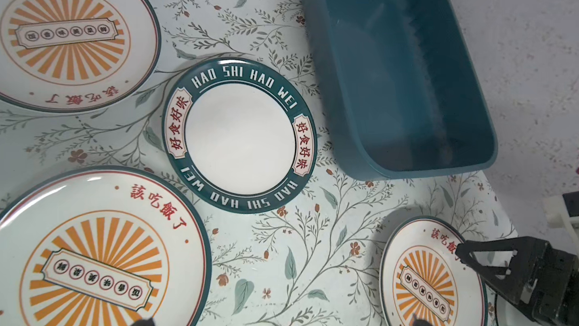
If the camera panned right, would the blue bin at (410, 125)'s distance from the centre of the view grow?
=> No.
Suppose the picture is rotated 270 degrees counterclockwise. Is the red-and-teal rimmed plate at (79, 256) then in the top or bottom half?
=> Top.
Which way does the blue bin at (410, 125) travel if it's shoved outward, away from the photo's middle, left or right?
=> Right.
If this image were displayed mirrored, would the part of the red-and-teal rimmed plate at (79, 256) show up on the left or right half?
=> Right.
